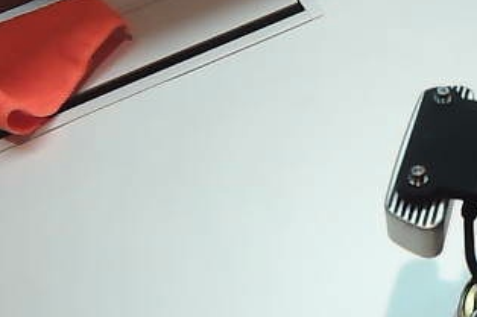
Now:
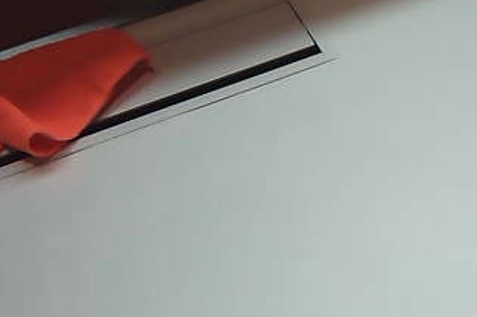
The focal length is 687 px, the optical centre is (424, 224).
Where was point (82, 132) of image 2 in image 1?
[62, 107]
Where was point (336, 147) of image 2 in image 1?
[324, 112]
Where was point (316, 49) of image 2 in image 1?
[300, 7]
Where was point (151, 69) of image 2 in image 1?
[129, 36]
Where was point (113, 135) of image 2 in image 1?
[93, 109]
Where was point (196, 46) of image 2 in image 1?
[175, 9]
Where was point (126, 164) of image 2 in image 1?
[109, 139]
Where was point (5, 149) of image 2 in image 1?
out of view
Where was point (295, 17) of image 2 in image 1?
out of view
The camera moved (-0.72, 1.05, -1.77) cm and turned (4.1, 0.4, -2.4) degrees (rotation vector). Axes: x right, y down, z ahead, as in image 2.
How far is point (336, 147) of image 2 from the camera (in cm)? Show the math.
In image 1: (324, 112)
Lens distortion: small
Without the rotation = (324, 112) rotated by (-4.1, -0.4, 2.4) degrees = (324, 158)
Shift in x = 324 - 336 = -12 px
Pixels from centre = 324 - 424 = -100 px
Depth = (focal length * move right - pixels from centre * move ahead) / shift = (687 * (-0.72) - (-100) * (-1.77)) / (-12) = (-494.64 - 177) / (-12) = -671.64 / (-12) = 56.0 cm
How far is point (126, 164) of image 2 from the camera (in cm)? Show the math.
In image 1: (109, 139)
Lens distortion: small
Without the rotation = (109, 139) rotated by (-4.1, -0.4, 2.4) degrees = (108, 175)
Shift in x = 108 - 126 = -18 px
Pixels from centre = 108 - 424 = -316 px
Depth = (focal length * move right - pixels from centre * move ahead) / shift = (687 * (-0.72) - (-316) * (-1.77)) / (-18) = (-494.64 - 559.32) / (-18) = -1053.96 / (-18) = 58.6 cm
